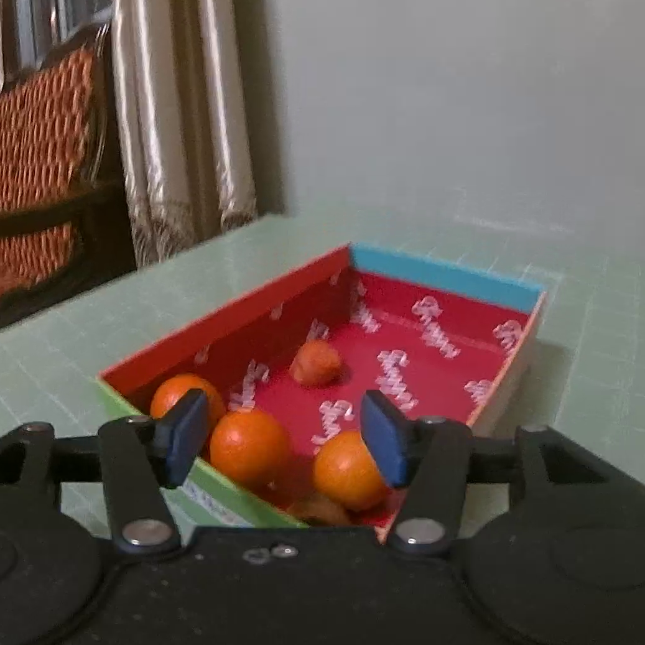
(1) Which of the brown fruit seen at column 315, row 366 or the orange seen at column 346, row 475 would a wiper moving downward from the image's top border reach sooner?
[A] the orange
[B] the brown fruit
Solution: [B] the brown fruit
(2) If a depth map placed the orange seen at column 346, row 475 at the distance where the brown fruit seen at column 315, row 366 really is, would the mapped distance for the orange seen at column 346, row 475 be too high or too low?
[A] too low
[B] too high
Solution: [B] too high
